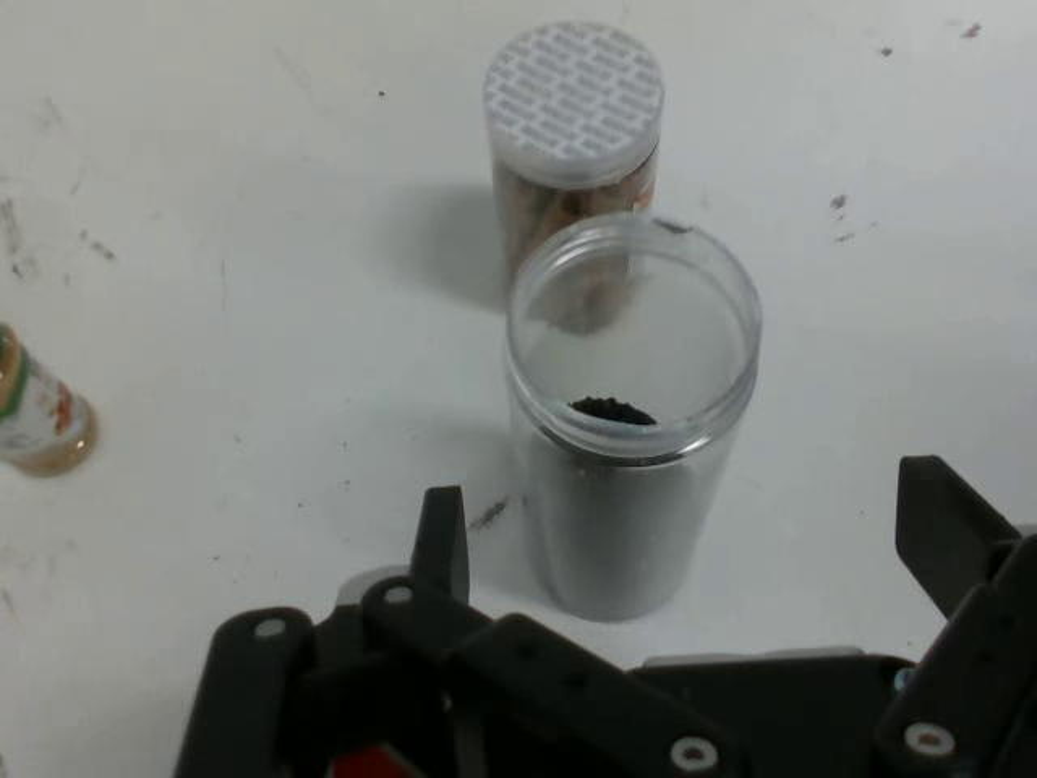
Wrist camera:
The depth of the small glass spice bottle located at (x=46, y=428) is 391 mm.
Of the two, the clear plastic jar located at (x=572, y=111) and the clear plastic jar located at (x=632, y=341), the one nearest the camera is the clear plastic jar located at (x=632, y=341).
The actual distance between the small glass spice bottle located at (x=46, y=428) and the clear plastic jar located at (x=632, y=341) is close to 269 mm.
